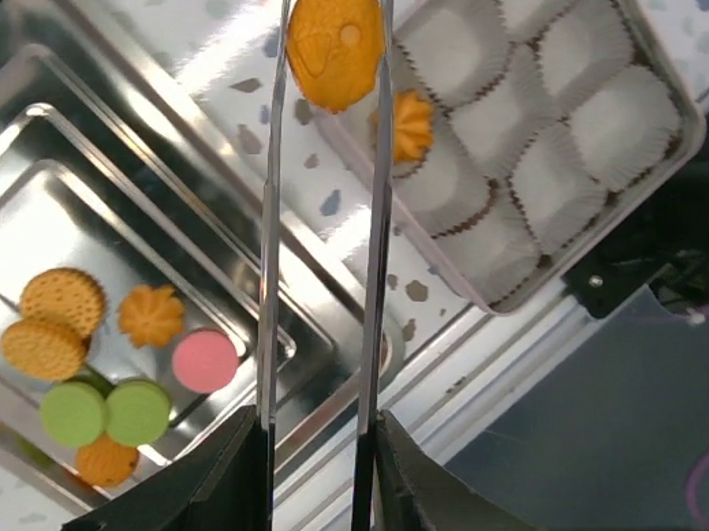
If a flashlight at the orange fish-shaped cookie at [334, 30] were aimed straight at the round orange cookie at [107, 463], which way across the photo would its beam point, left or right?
left

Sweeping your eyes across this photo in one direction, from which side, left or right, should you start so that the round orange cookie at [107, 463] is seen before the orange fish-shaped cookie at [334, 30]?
left

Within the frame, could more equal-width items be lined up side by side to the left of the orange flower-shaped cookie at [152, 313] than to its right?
no

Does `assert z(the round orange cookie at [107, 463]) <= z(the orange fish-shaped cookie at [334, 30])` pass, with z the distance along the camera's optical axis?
no

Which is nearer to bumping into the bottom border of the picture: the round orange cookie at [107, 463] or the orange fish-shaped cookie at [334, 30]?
the round orange cookie

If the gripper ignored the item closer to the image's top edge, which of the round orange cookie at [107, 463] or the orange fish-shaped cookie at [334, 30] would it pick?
the round orange cookie

